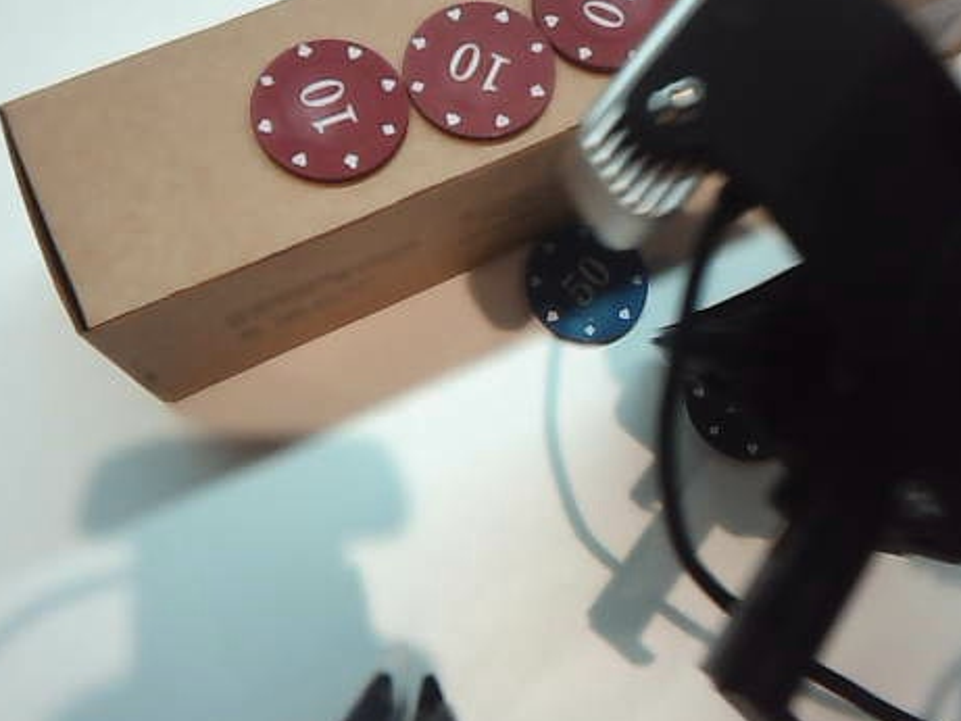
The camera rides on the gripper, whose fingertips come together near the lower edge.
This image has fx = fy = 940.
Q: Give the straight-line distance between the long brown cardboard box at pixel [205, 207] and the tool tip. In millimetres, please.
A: roughly 161 millimetres
